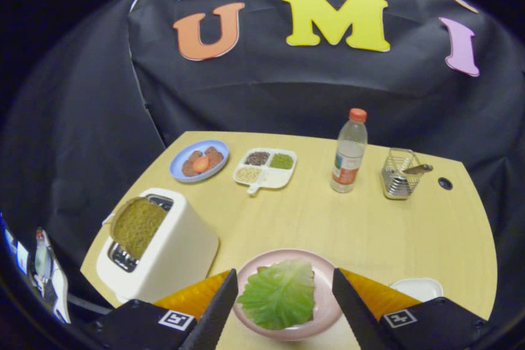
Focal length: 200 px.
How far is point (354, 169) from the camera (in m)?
0.418
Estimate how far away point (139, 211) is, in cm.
21.7
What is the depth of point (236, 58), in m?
0.552
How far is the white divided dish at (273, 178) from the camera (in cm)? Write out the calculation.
Physical span ~ 16.3 cm
Edges: (234, 169), (292, 174)
Span in pixels = sqrt((292 - 234)**2 + (174 - 169)**2) = 58 px
Depth = focal length * physical span / span in pixels = 200 * 16.3 / 58 = 56.2 cm
